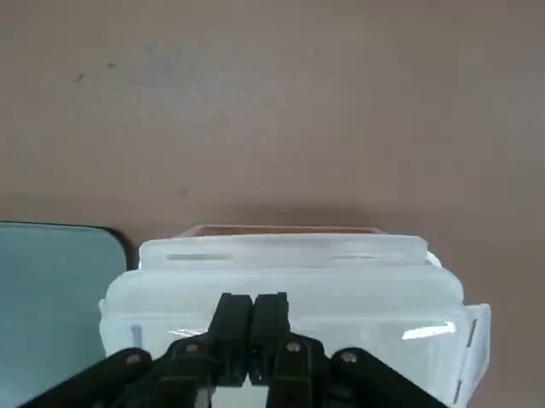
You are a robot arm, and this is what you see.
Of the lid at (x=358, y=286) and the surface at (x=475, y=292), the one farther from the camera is the surface at (x=475, y=292).
